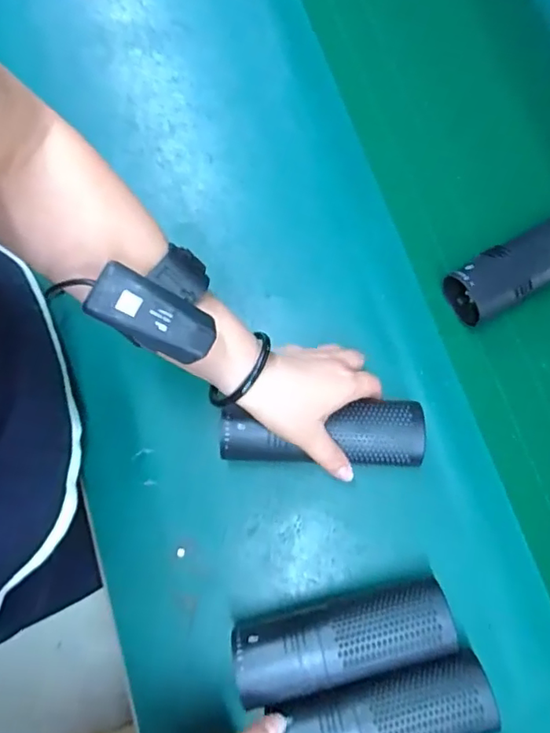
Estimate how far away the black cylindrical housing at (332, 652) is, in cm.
41.5
